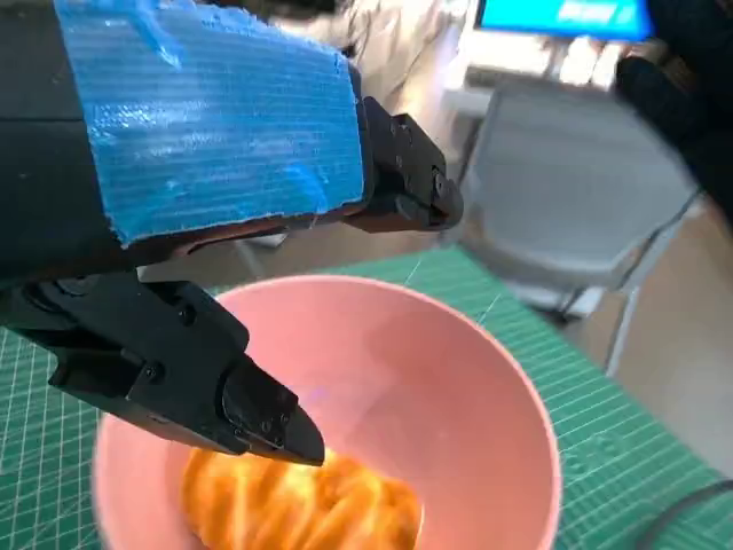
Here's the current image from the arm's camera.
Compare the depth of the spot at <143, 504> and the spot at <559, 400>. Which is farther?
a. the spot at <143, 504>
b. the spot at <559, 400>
b
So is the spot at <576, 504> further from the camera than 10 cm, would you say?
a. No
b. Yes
b
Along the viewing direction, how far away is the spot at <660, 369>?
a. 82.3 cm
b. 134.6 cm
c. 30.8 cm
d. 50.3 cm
b
